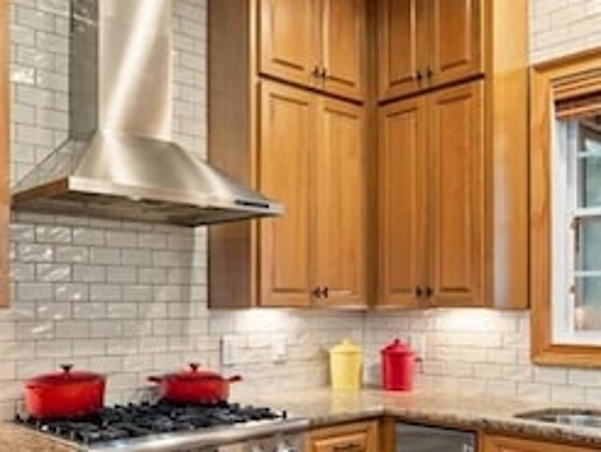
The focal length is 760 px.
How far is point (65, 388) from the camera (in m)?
2.809
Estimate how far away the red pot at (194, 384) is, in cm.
316.6
